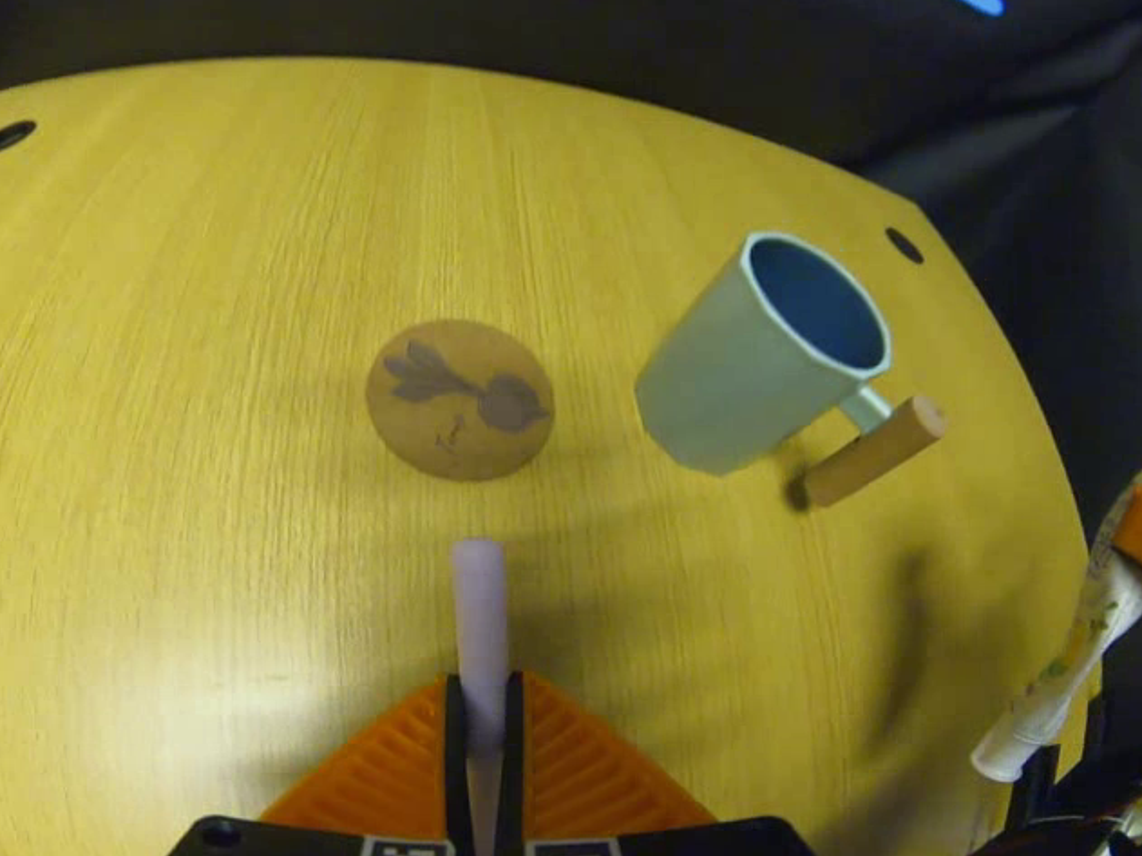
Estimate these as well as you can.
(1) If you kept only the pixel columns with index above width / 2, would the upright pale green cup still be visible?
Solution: yes
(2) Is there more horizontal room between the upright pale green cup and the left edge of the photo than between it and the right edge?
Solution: yes
